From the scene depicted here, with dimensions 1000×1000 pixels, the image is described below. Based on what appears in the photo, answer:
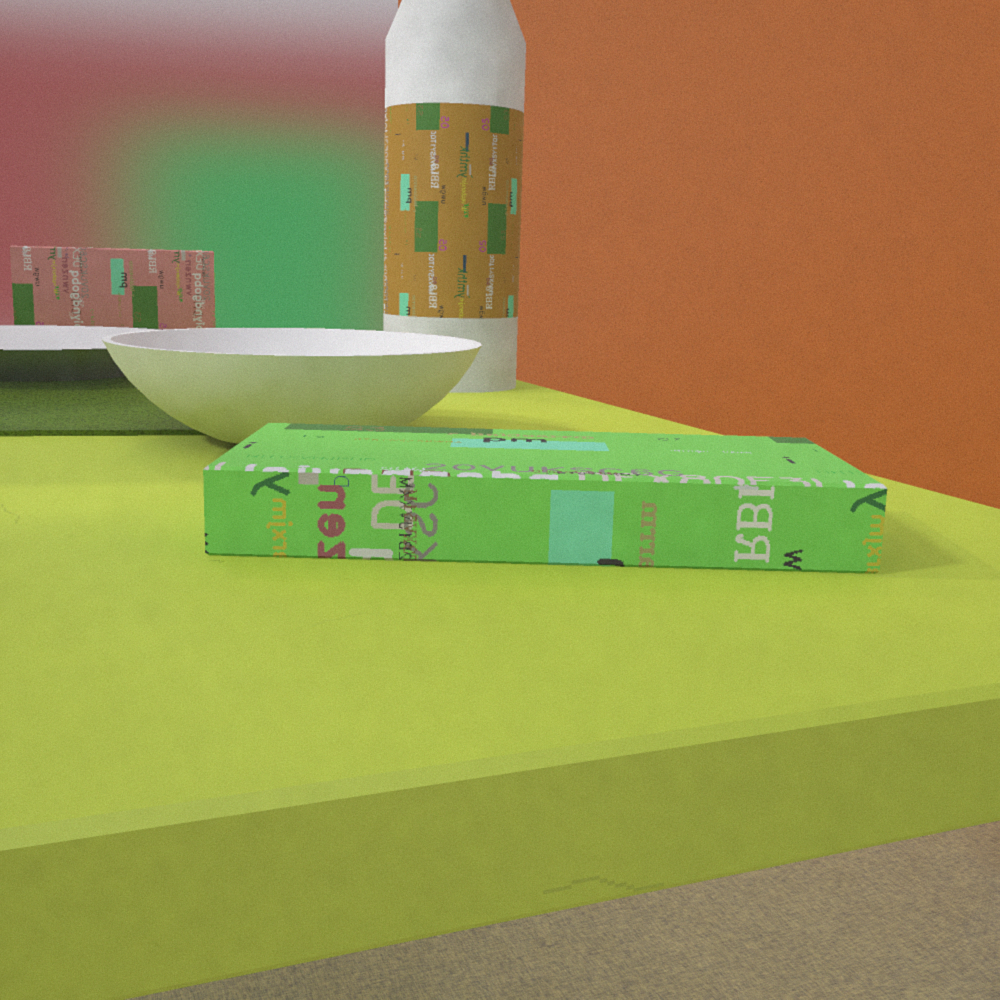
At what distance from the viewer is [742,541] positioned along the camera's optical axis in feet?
0.923

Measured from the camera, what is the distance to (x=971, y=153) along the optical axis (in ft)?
10.466

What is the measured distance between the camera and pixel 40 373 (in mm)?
606

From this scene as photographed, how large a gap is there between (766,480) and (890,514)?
9.1 centimetres

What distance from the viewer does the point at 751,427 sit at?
394.4cm

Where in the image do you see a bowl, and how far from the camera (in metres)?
[290, 382], 0.391 metres

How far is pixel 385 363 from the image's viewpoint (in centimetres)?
39.8

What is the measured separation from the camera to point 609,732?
0.604 feet

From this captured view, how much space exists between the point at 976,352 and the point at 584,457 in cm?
322.6

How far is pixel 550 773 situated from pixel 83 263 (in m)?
0.702

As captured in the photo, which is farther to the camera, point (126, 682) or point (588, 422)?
point (588, 422)

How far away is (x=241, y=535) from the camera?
28.2cm

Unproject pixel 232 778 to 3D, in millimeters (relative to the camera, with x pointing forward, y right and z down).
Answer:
(164, -38, 39)

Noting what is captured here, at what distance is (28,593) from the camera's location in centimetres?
24.9

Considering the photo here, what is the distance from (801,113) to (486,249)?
10.977 feet

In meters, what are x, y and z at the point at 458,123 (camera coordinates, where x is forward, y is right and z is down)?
(0.607, -0.022, -0.195)

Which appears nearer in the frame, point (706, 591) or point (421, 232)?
point (706, 591)

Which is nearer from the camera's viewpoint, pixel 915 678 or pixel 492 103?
pixel 915 678
